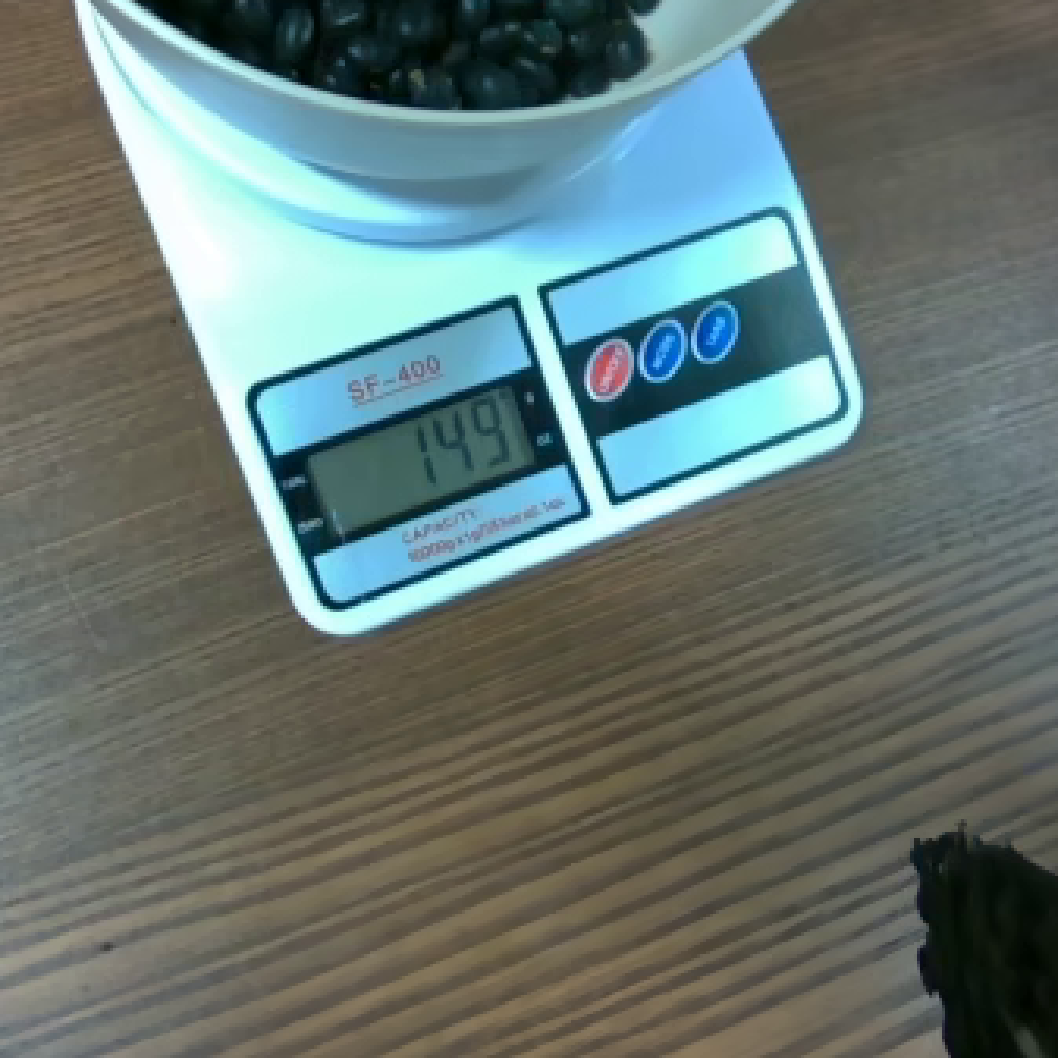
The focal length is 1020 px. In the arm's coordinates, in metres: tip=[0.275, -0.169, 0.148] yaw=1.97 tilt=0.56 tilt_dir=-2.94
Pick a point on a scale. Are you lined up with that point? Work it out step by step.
Scale: at (723, 428)
Spot straight below the gripper: (390, 723)
Gap right in the picture ≈ 0.080 m
Gap up in the picture ≈ 0.074 m
Picture right, in the arm's axes = (cos(yaw), sin(yaw)) = (cos(1.97), sin(1.97)) = (-0.389, 0.921)
Picture up, in the arm's axes = (-sin(yaw), cos(yaw)) = (-0.921, -0.389)
Move = gap right × picture right + gap up × picture up = 0.080 × (-0.389, 0.921) + 0.074 × (-0.921, -0.389) = (-0.099, 0.045) m
Goal = tip + move = (0.275, -0.169) + (-0.099, 0.045) = (0.176, -0.124) m
Distance to move = √((-0.099)² + 0.045²) = 0.109 m
Lined up (within 0.02 m)? 0.109 ≥ 0.02, so no
